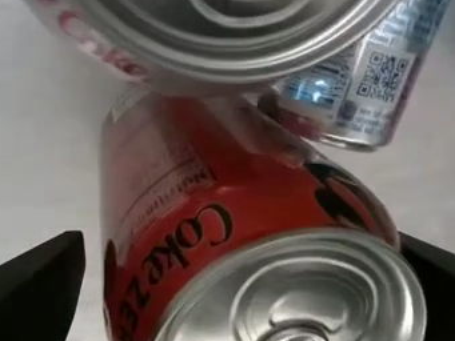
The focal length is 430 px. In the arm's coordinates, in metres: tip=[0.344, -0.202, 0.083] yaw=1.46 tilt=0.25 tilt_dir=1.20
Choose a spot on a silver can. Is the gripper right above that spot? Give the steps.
Silver can: at (294, 327)
Spot straight below the gripper: (226, 249)
Gap right in the image: about -0.001 m
Gap up in the image: about 0.008 m, after correcting for the viewing angle (in raw pixels, the point is below the landing spot)
Image right, in the arm's axes = (cos(yaw), sin(yaw)) = (cos(1.46), sin(1.46)) = (0.111, 0.994)
Image up, in the arm's axes = (-sin(yaw), cos(yaw)) = (-0.994, 0.111)
Move = gap right * image right + gap up * image up = -0.001 * (0.111, 0.994) + 0.008 * (-0.994, 0.111) = (-0.008, 0.000) m
Goal = tip + move = (0.344, -0.202) + (-0.008, 0.000) = (0.336, -0.202) m
Length of the move = sqrt((-0.008)^2 + 0.000^2) = 0.008 m
Lined up (within 0.02 m)? 0.008 < 0.02, so yes
